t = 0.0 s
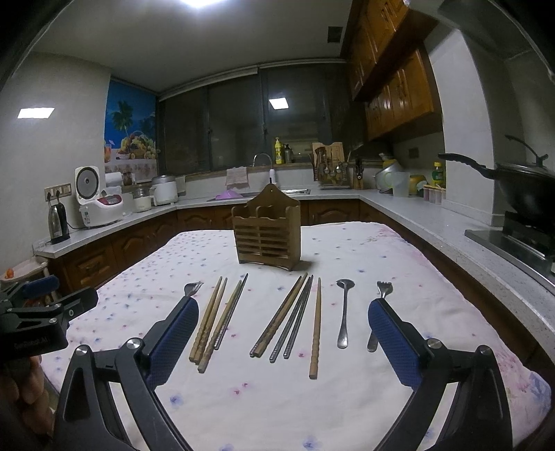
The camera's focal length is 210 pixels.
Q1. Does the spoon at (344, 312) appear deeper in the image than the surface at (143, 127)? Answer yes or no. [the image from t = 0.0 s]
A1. no

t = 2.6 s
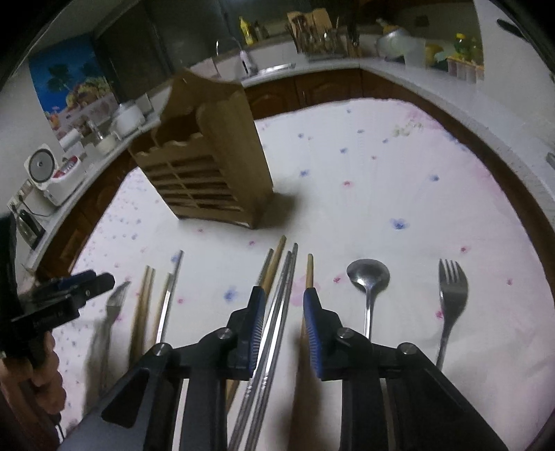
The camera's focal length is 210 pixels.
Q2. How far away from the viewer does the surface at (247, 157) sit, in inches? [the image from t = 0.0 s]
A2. 83 in

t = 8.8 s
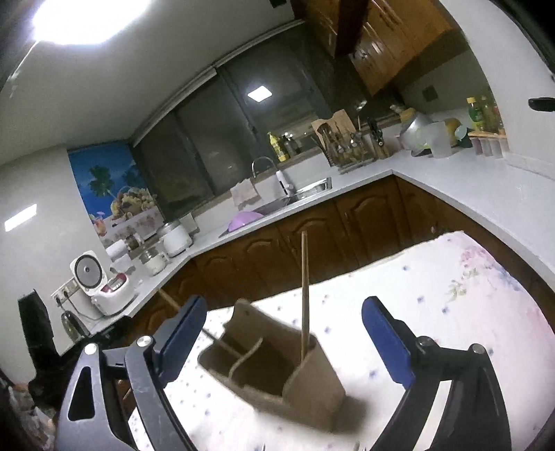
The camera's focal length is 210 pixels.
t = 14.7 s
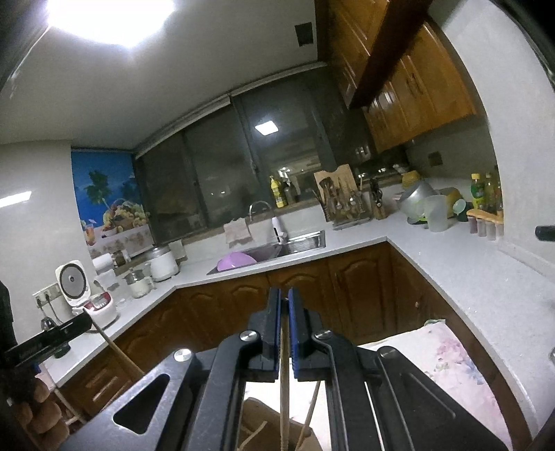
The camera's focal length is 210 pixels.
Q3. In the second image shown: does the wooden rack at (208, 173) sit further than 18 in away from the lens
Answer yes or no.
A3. no

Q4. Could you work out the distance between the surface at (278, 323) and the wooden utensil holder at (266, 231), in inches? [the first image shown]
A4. 9 in

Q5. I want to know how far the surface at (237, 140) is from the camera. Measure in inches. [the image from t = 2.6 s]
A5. 7 in

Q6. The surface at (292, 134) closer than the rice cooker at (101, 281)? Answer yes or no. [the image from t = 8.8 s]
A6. no

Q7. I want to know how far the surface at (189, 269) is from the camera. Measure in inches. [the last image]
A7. 68 in

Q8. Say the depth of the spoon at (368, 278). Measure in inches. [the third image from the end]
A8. 6 in

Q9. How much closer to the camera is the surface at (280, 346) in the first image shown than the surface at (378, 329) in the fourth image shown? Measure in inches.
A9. 38 in

